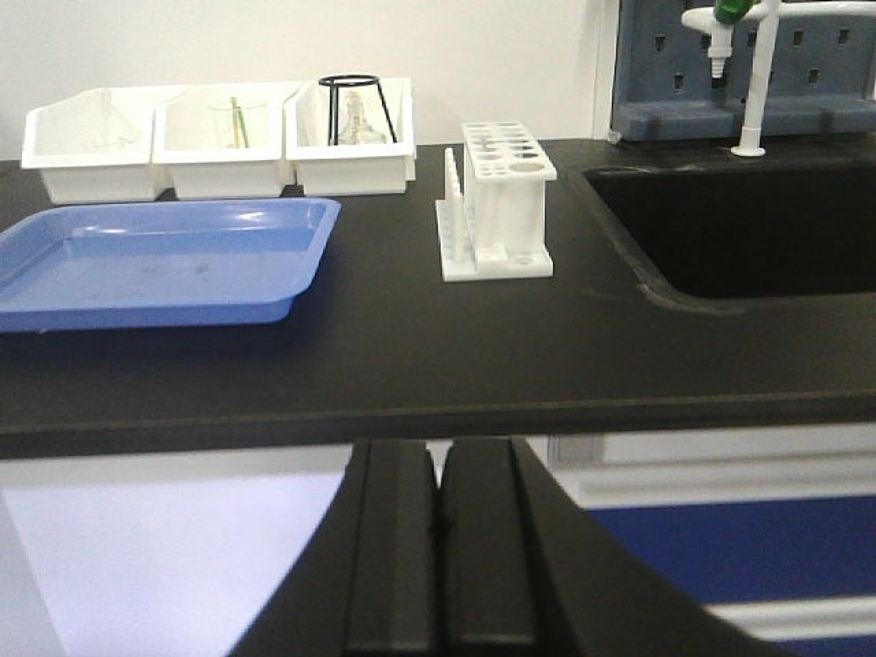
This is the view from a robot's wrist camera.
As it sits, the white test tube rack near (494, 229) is ten centimetres tall.
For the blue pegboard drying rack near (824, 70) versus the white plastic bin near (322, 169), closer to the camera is the white plastic bin.
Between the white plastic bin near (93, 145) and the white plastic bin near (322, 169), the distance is thirty-six centimetres.
